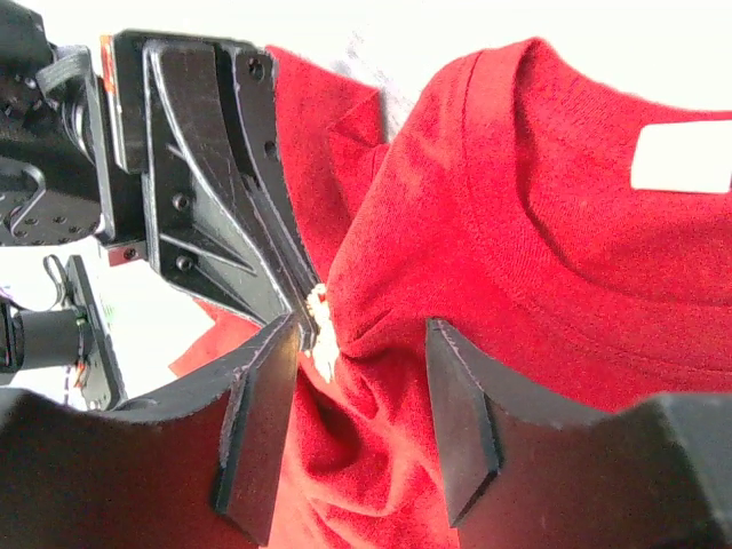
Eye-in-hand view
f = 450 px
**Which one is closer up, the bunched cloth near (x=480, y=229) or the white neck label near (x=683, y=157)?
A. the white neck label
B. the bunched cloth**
A

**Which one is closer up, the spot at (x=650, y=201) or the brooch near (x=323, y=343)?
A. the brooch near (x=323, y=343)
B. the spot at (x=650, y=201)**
B

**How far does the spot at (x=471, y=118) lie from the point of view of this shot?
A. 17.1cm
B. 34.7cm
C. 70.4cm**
A

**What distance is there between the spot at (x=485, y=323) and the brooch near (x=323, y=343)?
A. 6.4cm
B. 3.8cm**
A

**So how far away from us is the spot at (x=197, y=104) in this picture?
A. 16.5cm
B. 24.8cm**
A

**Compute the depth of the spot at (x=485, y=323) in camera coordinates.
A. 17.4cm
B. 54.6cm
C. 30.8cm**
A

